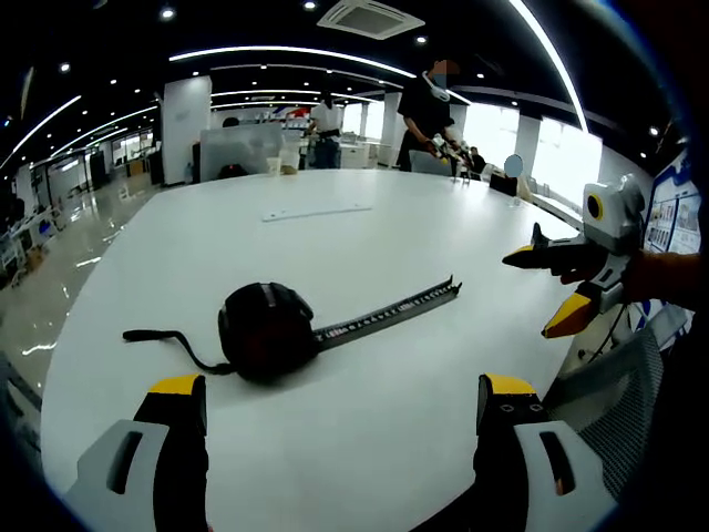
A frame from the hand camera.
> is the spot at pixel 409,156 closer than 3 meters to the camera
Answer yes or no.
yes
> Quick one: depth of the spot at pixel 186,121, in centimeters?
Approximately 317.8 centimeters.
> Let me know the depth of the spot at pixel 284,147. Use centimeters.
It's roughly 91.1 centimeters from the lens.
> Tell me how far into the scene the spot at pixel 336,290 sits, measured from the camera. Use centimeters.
The camera is 33.3 centimeters from the spot at pixel 336,290.
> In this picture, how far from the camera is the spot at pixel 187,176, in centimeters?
Around 379.1 centimeters.
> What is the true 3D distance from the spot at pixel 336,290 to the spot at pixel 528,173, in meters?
Approximately 5.714 meters.
